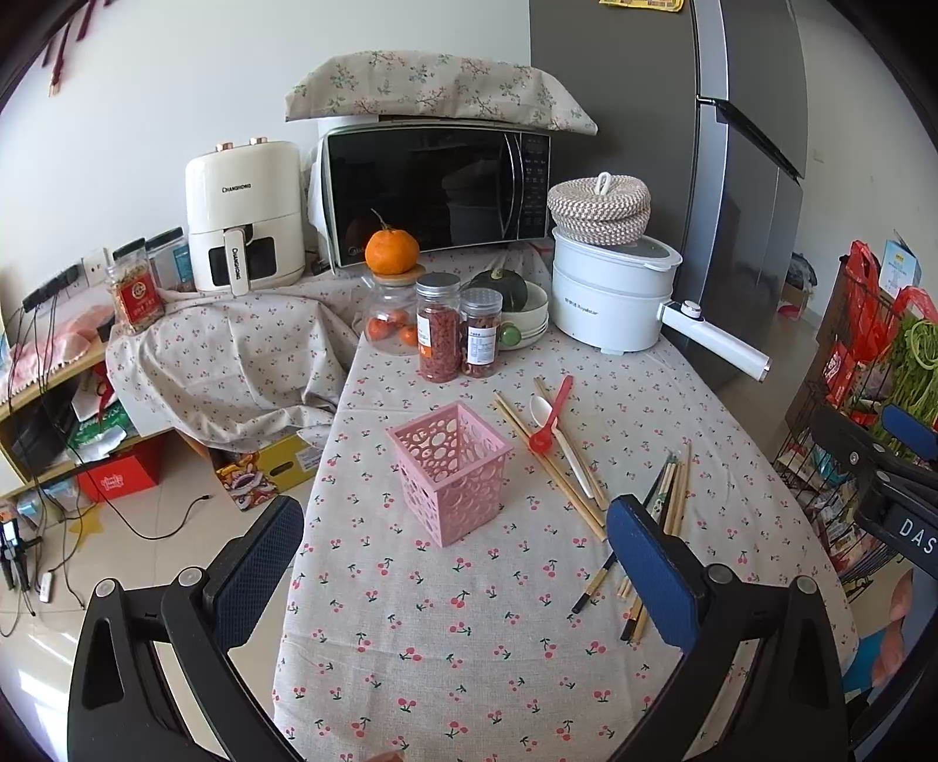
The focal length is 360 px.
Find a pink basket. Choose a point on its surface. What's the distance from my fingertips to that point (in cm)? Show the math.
Where the fingertips would meet: at (457, 489), depth ≈ 13.1 cm
Pink basket: at (451, 456), depth ≈ 36.3 cm
Ahead = object depth − fingertip depth = 36.3 − 13.1 = 23.2 cm
Right of the fingertips ≈ -0.7 cm
Down from the fingertips ≈ 2.7 cm
Straight-line distance = √(ahead² + right² + down²) = √(23.2² + (-0.7)² + 2.7²) = 23.4 cm
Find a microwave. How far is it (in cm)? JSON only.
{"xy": [454, 183], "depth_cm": 59.2}
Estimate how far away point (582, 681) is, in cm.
20.7
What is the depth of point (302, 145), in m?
0.651
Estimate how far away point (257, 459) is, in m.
0.647
